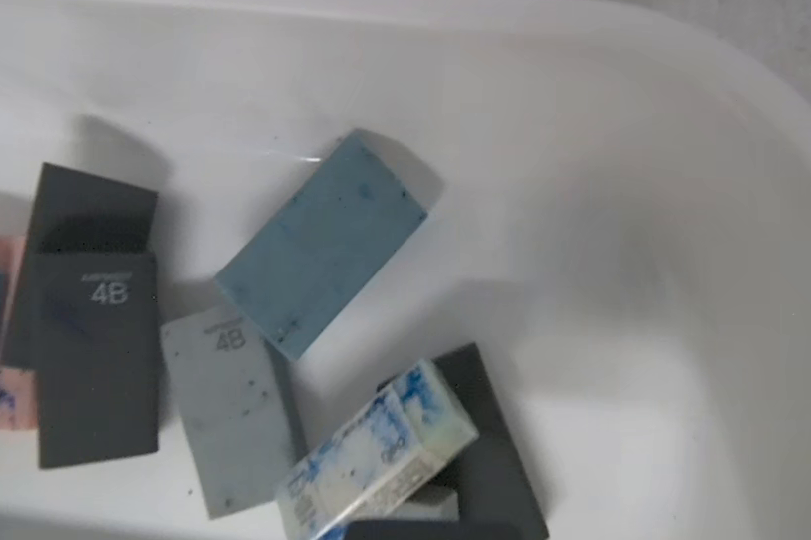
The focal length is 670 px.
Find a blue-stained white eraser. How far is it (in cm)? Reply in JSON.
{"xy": [410, 431], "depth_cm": 13.8}
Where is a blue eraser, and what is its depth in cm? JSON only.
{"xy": [344, 224], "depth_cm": 15.0}
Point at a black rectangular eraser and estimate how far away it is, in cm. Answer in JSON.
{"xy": [97, 306], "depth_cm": 15.1}
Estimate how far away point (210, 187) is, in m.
0.163
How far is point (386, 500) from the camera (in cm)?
14.0
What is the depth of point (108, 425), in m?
0.154
